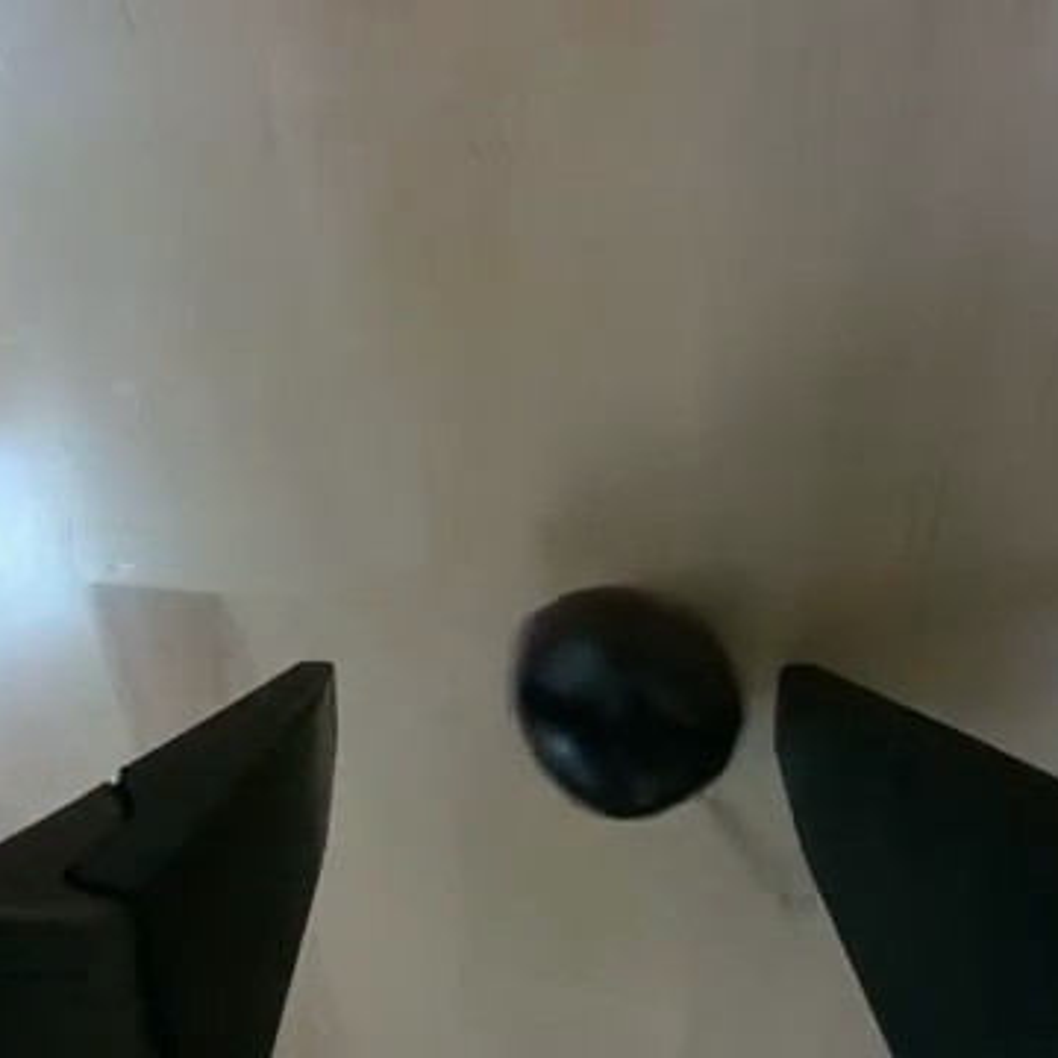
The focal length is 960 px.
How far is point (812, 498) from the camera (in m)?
0.104
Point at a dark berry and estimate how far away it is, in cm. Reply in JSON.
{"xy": [627, 700], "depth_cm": 10.8}
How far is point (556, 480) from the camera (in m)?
0.111
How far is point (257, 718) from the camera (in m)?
0.088
